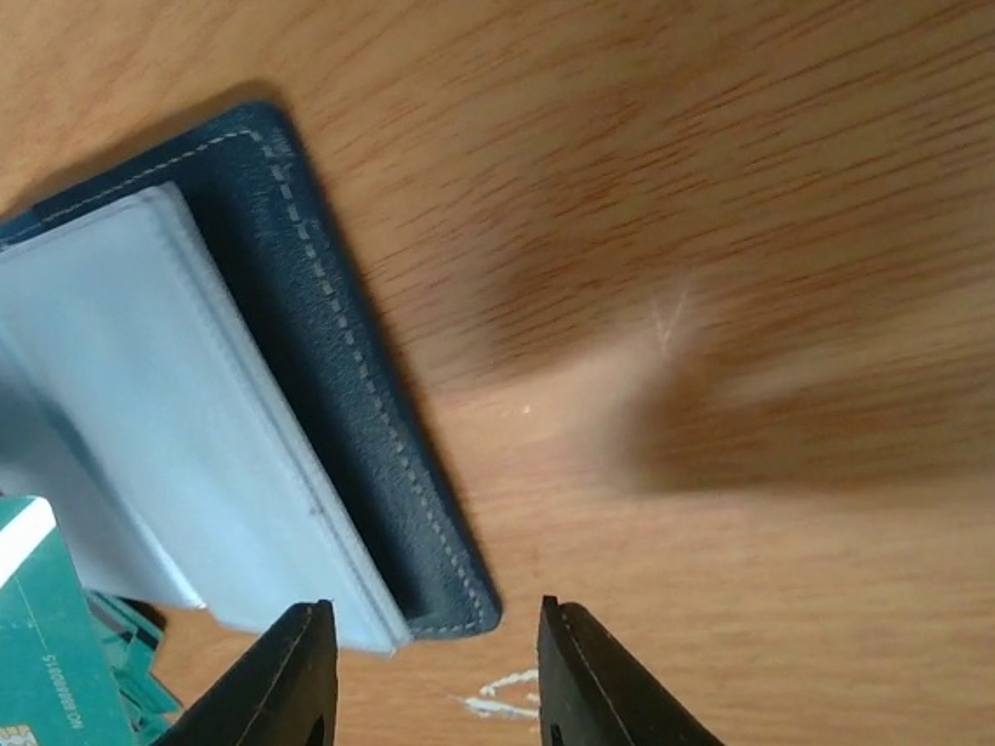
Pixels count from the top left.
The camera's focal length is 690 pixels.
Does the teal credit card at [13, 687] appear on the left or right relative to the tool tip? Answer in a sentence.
To bring the tool in line with the teal credit card at [13, 687], nudge it left.
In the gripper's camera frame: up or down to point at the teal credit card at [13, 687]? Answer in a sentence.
Seen from the hand camera, aiming at the teal credit card at [13, 687] calls for a shift down.
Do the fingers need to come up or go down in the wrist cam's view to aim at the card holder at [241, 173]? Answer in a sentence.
To line up on the card holder at [241, 173], the camera view shows the gripper should go up.
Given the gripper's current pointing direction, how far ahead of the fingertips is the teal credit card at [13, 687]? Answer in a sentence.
Counting only the direction the gripper points, the teal credit card at [13, 687] is ahead of the jaw tips by 4.4 cm.
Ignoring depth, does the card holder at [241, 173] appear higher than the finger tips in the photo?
Yes.
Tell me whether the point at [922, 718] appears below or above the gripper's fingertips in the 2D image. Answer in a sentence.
The point at [922, 718] appears below the gripper's fingertips in the 2D image.
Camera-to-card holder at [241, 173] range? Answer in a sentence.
The distance between the lens and the card holder at [241, 173] is 10.1 cm.
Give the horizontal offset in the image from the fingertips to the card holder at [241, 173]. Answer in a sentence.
Laterally, the card holder at [241, 173] lies away from the gripper tips by 2.9 cm to the left.
